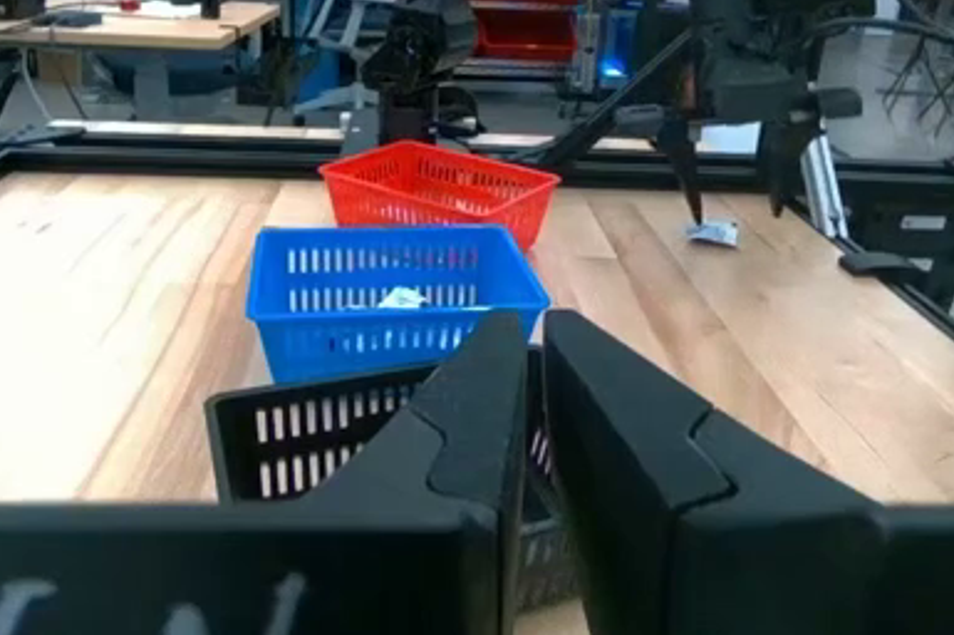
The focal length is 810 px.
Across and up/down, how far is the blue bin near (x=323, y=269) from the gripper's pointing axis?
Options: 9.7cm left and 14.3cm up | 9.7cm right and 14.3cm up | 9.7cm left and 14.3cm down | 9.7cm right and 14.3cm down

9.7cm left and 14.3cm down

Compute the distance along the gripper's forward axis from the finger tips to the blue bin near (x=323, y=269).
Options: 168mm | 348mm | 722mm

348mm

